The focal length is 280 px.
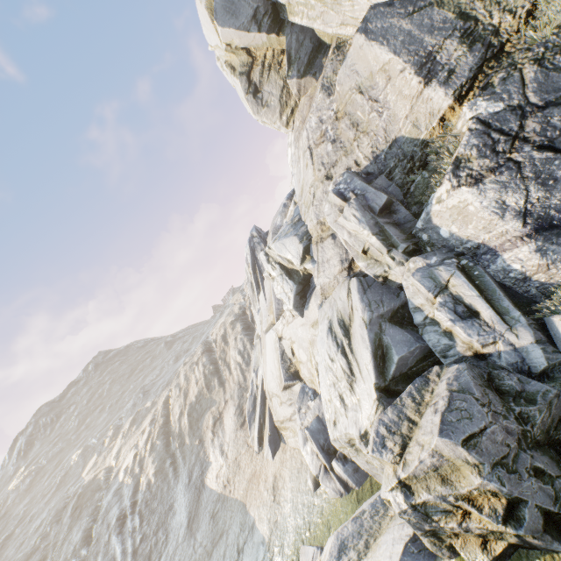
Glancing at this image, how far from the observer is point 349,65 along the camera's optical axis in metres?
10.7

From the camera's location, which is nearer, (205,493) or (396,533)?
(396,533)

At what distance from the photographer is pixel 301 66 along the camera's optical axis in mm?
13852

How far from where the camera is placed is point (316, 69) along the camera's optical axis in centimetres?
1376

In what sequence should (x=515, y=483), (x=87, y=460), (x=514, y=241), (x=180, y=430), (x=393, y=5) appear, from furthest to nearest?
(x=87, y=460) > (x=180, y=430) > (x=393, y=5) > (x=514, y=241) > (x=515, y=483)

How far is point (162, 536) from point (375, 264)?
27.5 m

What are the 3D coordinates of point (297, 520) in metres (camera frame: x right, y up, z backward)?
(0.77, -10.85, -12.70)

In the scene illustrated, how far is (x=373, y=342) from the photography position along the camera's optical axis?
8.50 m

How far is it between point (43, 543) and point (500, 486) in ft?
174

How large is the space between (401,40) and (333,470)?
1556 centimetres

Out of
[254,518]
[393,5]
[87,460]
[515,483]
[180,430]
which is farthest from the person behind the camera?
[87,460]

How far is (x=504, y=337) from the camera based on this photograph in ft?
20.4

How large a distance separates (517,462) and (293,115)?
18532mm

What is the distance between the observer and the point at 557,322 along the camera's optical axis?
5.36 metres

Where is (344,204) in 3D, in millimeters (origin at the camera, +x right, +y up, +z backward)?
(2218, 2646, -9789)

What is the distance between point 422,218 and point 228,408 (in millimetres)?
25671

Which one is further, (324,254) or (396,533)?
(324,254)

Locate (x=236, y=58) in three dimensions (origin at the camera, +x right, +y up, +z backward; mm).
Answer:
(-2523, 12663, -15984)

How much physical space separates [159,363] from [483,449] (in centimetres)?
8177

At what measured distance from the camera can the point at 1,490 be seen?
2830 inches

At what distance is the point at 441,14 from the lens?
8031mm

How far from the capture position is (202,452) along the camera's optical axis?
26.2 meters
